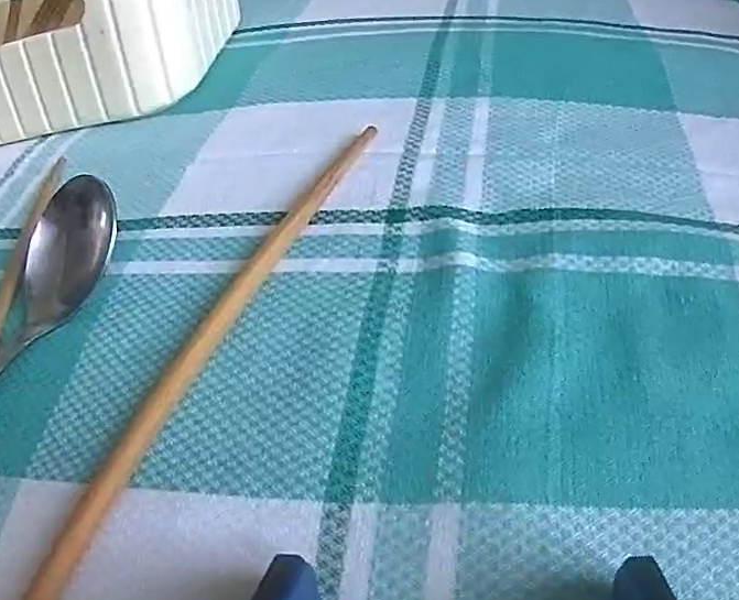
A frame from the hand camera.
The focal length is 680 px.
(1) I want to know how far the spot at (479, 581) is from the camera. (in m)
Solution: 0.117 meters
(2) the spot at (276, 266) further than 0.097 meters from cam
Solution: yes
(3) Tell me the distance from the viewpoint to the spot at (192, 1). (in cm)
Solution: 27.0 centimeters
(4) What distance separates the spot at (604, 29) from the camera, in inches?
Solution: 12.0 inches
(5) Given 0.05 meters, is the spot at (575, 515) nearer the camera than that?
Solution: no
